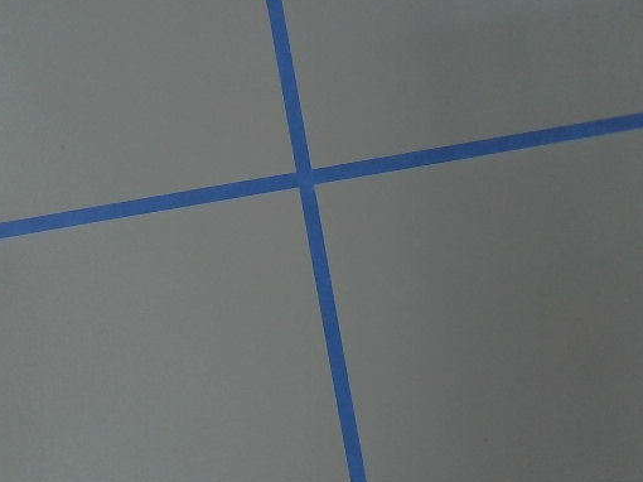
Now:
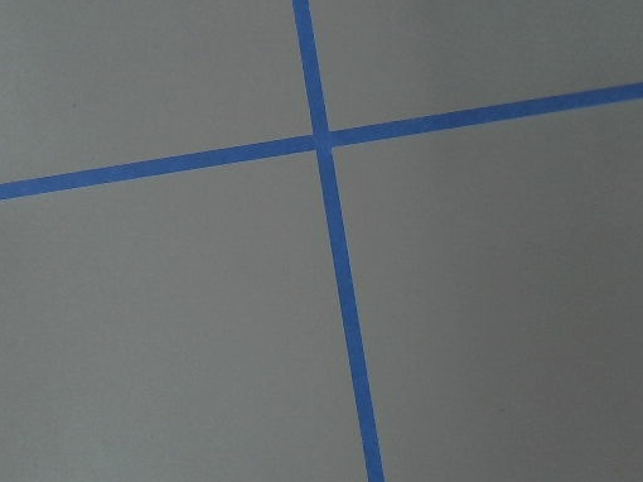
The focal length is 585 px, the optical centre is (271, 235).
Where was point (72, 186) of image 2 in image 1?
[61, 225]
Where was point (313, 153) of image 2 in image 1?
[296, 190]
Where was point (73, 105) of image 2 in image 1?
[61, 146]
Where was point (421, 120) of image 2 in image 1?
[401, 157]
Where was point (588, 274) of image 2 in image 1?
[567, 305]
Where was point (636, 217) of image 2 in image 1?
[612, 248]
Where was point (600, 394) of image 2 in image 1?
[582, 423]
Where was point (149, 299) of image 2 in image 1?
[137, 336]
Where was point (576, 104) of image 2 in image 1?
[552, 139]
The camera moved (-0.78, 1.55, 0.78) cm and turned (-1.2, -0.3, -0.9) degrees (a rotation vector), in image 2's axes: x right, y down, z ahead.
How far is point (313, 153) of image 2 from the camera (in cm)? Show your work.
Match in image 1: (296, 190)
Lens distortion: small
Corrected for the turn = (296, 190) rotated by (1.2, 0.3, 0.9) degrees = (300, 178)
Shift in y = 178 − 153 = 25 px
Pixels from centre = 178 − 235 = -57 px
Depth = (focal length × move down − pixels from centre × move ahead) ÷ shift = (585 × 1.55 − (-57) × 0.78) ÷ 25 = (906.75 − (-44.46)) ÷ 25 = 951.21 ÷ 25 = 38.0 cm
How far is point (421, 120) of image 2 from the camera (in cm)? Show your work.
Match in image 1: (401, 157)
Lens distortion: small
Corrected for the turn = (401, 157) rotated by (1.2, 0.3, 0.9) degrees = (406, 146)
Shift in y = 146 − 120 = 26 px
Pixels from centre = 146 − 235 = -89 px
Depth = (focal length × move down − pixels from centre × move ahead) ÷ shift = (585 × 1.55 − (-89) × 0.78) ÷ 26 = (906.75 − (-69.42)) ÷ 26 = 976.17 ÷ 26 = 37.5 cm
